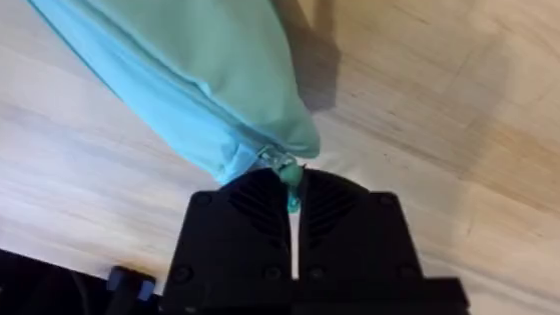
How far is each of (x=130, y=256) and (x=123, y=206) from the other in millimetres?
83

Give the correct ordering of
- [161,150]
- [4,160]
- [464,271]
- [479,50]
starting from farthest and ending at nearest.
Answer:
[464,271], [4,160], [161,150], [479,50]

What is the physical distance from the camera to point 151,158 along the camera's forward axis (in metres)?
0.268

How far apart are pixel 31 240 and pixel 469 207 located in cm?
39.9

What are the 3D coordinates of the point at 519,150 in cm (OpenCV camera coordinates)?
(14.8, -0.4, 22.2)

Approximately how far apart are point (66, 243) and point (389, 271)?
1.163 feet

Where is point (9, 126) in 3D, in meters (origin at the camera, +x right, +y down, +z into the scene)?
(-0.189, -0.022, 0.262)

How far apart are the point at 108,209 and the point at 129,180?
50mm

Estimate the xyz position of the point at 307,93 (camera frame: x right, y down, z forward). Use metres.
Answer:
(0.016, -0.038, 0.212)

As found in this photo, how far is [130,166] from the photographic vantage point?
0.277 meters

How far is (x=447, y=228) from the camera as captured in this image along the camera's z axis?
281 millimetres

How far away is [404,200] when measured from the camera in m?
0.266

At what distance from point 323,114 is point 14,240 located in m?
0.346

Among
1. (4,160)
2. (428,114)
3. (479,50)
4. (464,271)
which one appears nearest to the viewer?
(479,50)

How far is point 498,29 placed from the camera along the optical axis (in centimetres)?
17.3

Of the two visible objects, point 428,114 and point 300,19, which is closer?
point 300,19

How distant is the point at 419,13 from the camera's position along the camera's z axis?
0.173 m

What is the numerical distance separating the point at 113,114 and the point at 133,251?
172 millimetres

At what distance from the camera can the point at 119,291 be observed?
38.2 centimetres

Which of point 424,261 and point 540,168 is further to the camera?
point 424,261

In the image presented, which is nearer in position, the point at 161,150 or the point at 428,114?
the point at 428,114

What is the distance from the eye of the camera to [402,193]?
261 mm

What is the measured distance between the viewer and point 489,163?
0.232 metres
